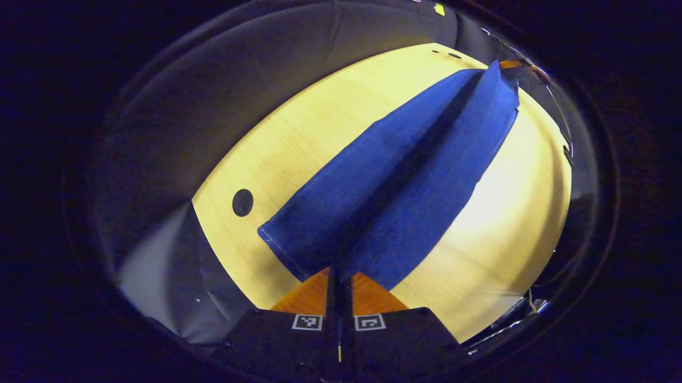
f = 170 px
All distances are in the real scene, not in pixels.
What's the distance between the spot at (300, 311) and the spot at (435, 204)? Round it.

Close to 16 centimetres.

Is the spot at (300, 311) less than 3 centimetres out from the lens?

no

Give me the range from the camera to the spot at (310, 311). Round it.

The depth is 6 centimetres.

